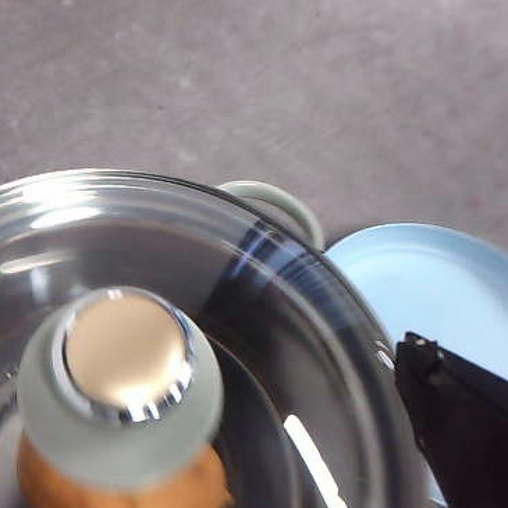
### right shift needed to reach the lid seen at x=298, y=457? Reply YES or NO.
YES

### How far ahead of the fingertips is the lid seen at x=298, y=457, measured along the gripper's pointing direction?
The lid seen at x=298, y=457 is 0.143 metres ahead.

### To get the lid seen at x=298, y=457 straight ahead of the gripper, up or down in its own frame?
The gripper should go down.

